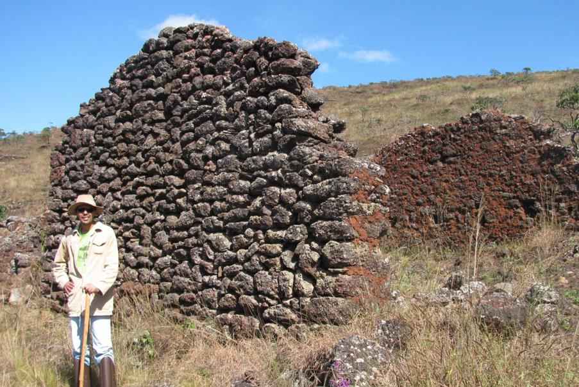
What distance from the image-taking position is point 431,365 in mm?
2992

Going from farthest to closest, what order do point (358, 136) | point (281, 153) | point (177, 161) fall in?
point (358, 136) → point (177, 161) → point (281, 153)

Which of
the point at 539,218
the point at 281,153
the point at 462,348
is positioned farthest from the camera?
the point at 539,218

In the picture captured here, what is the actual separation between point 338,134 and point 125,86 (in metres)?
3.28

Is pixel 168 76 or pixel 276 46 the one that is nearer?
pixel 276 46

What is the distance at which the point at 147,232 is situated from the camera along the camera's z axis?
6.00m

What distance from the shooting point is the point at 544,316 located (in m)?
3.89

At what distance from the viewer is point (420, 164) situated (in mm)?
7852

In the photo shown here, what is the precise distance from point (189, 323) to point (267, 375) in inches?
61.0

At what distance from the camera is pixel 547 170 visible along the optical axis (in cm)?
706

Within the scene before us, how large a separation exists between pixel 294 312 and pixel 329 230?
77cm

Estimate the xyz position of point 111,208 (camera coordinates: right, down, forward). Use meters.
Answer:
(-2.22, 0.19, 6.49)

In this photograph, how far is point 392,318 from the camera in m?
3.81

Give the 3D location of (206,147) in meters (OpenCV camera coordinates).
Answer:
(-0.88, -0.49, 5.49)

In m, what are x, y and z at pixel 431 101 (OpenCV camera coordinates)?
(7.18, -4.65, 26.36)

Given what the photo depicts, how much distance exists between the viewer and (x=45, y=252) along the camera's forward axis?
7.52m

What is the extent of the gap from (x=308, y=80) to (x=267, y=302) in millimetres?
2074

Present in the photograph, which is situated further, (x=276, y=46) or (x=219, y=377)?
(x=276, y=46)

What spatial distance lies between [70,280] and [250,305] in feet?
5.07

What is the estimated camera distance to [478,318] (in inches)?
131

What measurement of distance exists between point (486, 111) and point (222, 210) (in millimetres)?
4457

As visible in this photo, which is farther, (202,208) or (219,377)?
(202,208)

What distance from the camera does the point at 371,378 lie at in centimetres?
316
